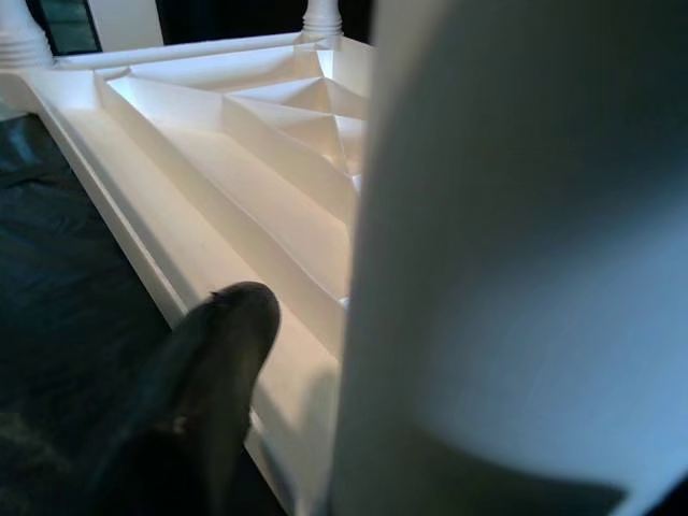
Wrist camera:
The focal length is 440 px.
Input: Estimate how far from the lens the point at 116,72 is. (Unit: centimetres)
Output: Maybe 35.5 cm.
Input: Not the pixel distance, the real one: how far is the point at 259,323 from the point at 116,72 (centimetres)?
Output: Around 35.9 cm, point to point.
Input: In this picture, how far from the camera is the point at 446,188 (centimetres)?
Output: It's roughly 8.2 cm from the lens.
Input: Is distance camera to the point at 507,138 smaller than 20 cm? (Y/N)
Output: Y
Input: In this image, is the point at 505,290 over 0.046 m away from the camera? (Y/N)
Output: Y
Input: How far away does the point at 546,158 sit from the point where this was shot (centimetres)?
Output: Looks like 6.4 cm.
